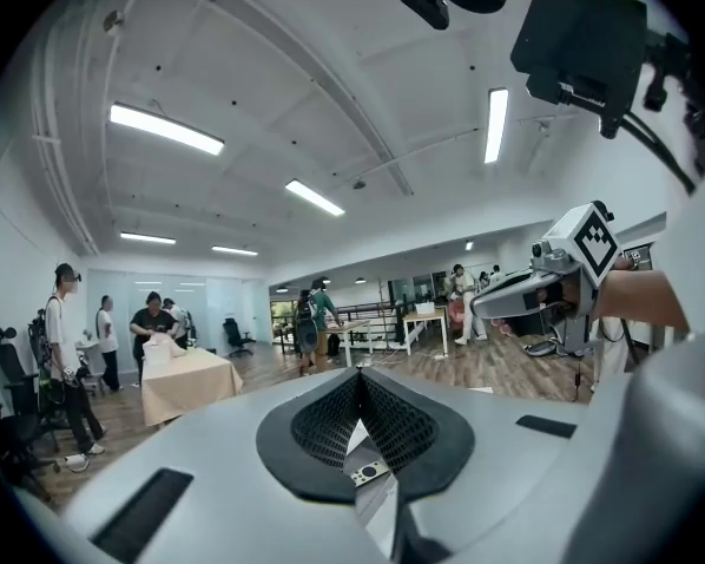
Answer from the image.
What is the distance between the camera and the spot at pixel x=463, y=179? 3012 millimetres
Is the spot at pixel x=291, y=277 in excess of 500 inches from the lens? no
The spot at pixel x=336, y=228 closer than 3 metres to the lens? no
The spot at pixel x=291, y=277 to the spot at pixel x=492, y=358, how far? 5329 millimetres
